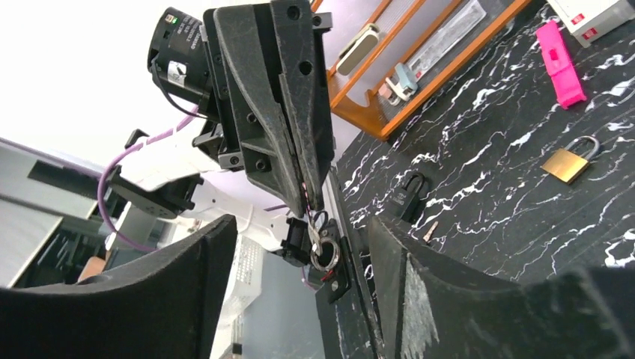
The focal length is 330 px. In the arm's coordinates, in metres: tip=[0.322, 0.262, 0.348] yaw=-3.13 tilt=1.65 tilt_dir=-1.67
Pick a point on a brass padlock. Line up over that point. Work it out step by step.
Brass padlock: at (565, 164)
Spot straight below the gripper: (300, 221)
Offset right in the picture: about 0.074 m
Offset up in the picture: about 0.184 m
Picture right, in the arm's axes = (cos(yaw), sin(yaw)) = (cos(-3.13), sin(-3.13)) = (-1.000, -0.012)
Picture up, in the arm's axes = (-sin(yaw), cos(yaw)) = (0.012, -1.000)
Move = offset right * picture right + offset up * picture up = 0.074 * (-1.000, -0.012) + 0.184 * (0.012, -1.000) = (-0.072, -0.185) m
New position = tip + move = (0.322, 0.262) + (-0.072, -0.185) = (0.250, 0.077) m
Length of the move = sqrt((-0.072)^2 + (-0.185)^2) = 0.199 m
Already lined up (within 0.02 m)? 0.199 >= 0.02, so no
